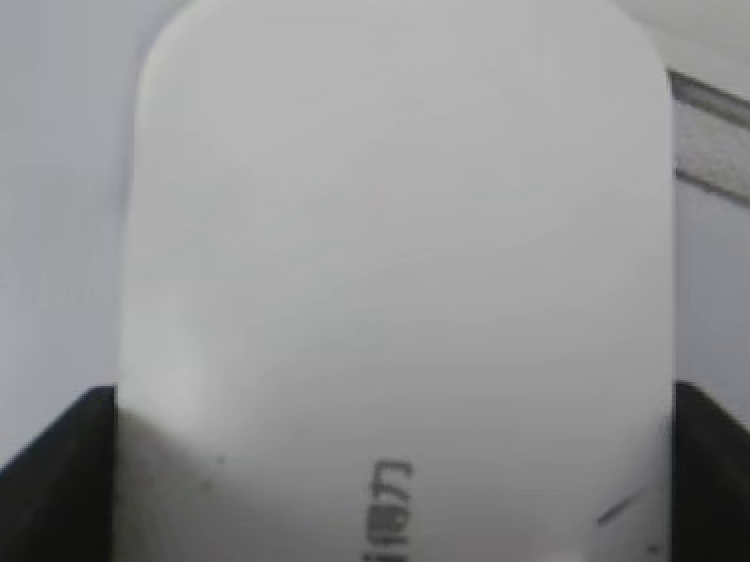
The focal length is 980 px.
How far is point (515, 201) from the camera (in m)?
0.108
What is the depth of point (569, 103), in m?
0.110
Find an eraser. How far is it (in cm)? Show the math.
Pixel: (401, 377)
Opposite edges: (118, 365), (672, 370)
Size in the image = √((672 − 118)² + (370 − 365)²) = 554 px
Actual size ≈ 6.1 cm
Distance = focal length × actual size / size in the image = 980 × 6.1 / 554 = 10.8 cm
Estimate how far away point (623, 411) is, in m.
0.107
